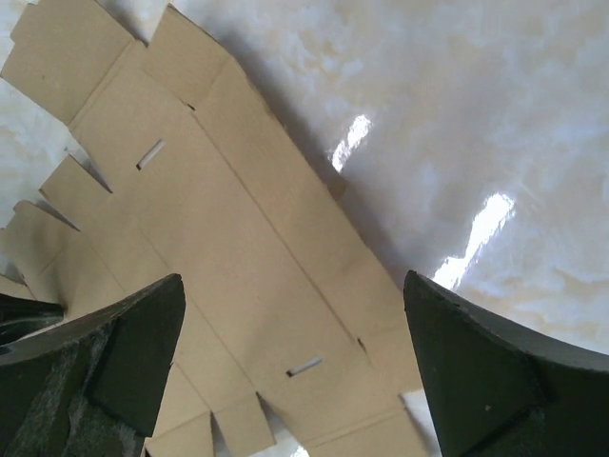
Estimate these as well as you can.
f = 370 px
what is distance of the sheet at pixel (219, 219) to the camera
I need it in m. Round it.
0.24 metres.

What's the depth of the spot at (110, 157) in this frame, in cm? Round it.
26 centimetres.

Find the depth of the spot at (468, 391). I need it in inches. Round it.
4 inches.

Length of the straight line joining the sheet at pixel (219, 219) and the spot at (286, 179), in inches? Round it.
2 inches.

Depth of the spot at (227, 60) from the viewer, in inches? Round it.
8 inches.

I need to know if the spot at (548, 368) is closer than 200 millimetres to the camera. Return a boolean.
True

